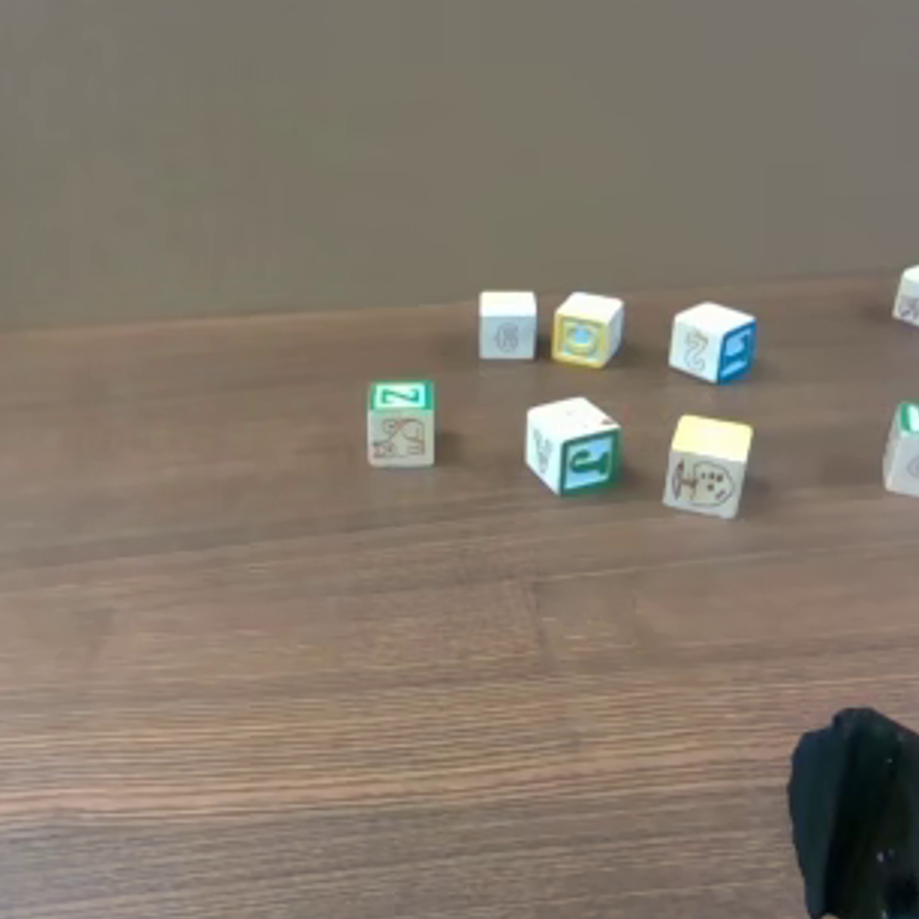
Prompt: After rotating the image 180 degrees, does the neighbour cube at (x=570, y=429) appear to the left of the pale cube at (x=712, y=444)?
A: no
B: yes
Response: A

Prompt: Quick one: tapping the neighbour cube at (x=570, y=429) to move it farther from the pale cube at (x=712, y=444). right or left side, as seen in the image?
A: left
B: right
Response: B

